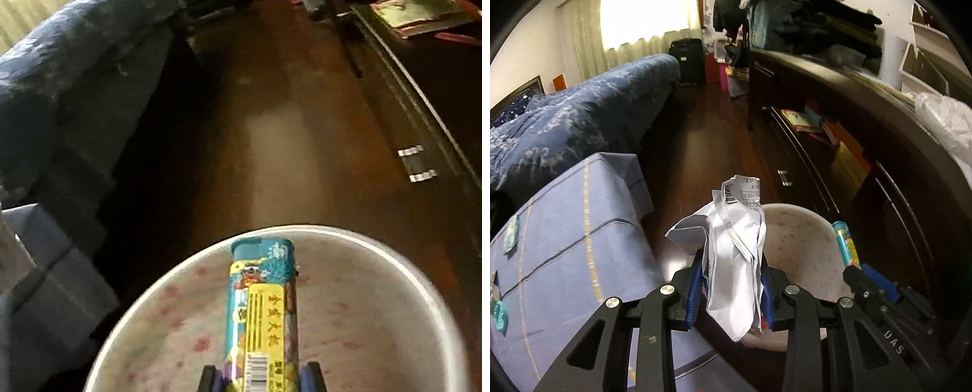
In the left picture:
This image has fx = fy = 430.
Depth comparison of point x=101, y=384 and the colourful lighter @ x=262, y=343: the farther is point x=101, y=384.
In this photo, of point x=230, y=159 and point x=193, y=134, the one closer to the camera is point x=230, y=159.
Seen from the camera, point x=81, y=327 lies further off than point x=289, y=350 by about 42.7 centimeters.
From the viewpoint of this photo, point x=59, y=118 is 89.6 centimeters away.
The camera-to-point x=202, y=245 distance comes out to 101.0 centimeters.
